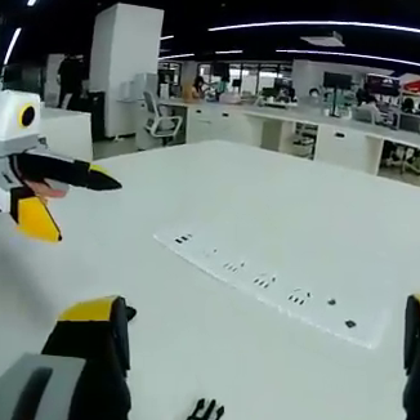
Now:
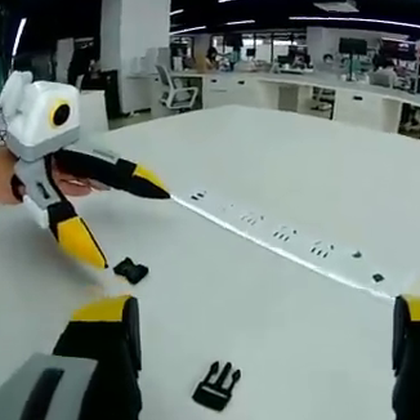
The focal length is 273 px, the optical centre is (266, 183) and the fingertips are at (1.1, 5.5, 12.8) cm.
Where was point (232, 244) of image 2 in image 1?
[214, 289]
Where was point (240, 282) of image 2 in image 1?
[222, 326]
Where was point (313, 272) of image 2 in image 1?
[291, 319]
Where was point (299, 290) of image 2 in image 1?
[278, 336]
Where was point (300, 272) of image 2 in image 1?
[279, 319]
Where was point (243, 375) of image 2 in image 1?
[226, 410]
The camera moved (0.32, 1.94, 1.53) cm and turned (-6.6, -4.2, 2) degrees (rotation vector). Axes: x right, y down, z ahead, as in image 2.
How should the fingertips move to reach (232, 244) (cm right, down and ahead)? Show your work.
In image 1: (214, 289)
Lens distortion: too large to triangulate
Estimated depth ~ 25.2 cm
Right of the camera = (x - centre x) * depth / focal length = (232 - 266) * 25.2 / 273 = -3.1 cm
Down from the camera = (y - centre y) * depth / focal length = (244 - 183) * 25.2 / 273 = 5.6 cm
From the fingertips = (right, down, depth) - fingertips = (-3.1, 5.6, 25.2) - (1.1, 5.5, 12.8) = (-4.2, 0.1, 12.4) cm
Between the fingers? no
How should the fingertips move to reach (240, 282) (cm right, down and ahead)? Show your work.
In image 1: (222, 326)
Lens distortion: too large to triangulate
Estimated depth ~ 20.7 cm
Right of the camera ~ -2.1 cm
Down from the camera ~ 7.9 cm
From the fingertips = (right, down, depth) - fingertips = (-2.1, 7.9, 20.7) - (1.1, 5.5, 12.8) = (-3.2, 2.4, 7.9) cm
Between the fingers? no
